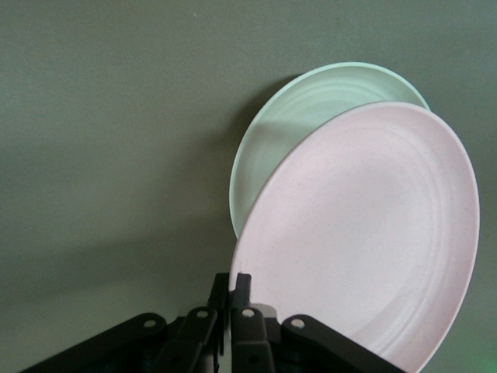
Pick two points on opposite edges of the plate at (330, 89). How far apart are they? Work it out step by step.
Actual span ≈ 15.7 cm
Edge pixels: (230, 182), (392, 72)
Span in the image = √((392 − 230)² + (182 − 72)²) = 196 px
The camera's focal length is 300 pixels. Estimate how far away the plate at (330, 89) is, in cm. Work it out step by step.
Depth = focal length × actual span / span in the image = 300 × 15.7 / 196 = 24.0 cm
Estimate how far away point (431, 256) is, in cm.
22.9
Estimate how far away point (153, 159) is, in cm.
23.1
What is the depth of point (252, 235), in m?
0.16
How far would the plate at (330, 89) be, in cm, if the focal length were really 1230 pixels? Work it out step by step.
Depth = focal length × actual span / span in the image = 1230 × 15.7 / 196 = 98.5 cm
